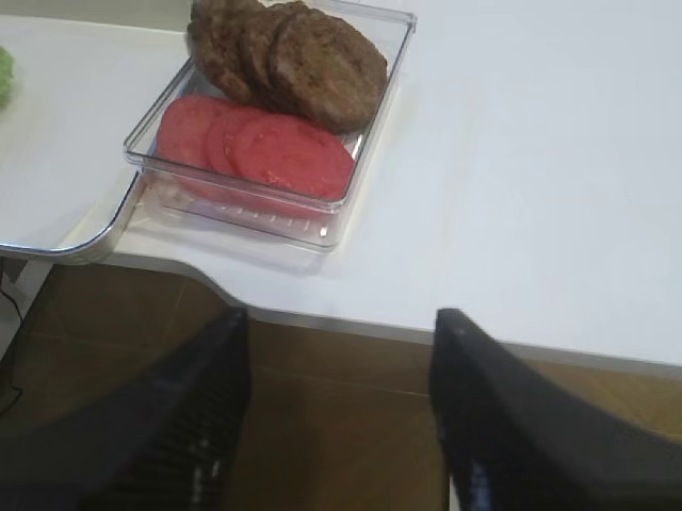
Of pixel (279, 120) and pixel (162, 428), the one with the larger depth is pixel (279, 120).
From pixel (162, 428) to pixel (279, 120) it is 29.5 cm.
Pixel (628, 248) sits 32.7 cm from the camera.
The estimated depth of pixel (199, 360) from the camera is 9.0 cm.
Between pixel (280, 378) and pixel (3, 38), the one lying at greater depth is pixel (280, 378).
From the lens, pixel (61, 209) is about 33.0 cm away.
